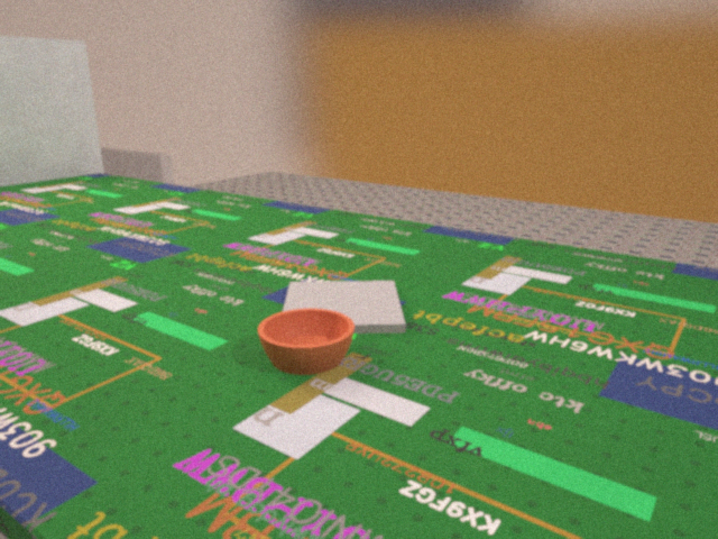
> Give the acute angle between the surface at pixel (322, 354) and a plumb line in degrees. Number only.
14
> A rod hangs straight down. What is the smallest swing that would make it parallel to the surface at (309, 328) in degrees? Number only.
21
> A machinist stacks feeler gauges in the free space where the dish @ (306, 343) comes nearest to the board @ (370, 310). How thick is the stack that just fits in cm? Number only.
1.3
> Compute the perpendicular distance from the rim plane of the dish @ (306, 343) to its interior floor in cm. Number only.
2.4
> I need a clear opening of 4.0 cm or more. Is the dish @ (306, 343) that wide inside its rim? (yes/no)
Yes.
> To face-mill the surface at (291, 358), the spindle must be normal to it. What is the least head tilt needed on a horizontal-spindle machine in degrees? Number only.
17
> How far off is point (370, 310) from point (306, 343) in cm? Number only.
9.9
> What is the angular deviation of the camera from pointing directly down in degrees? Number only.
72
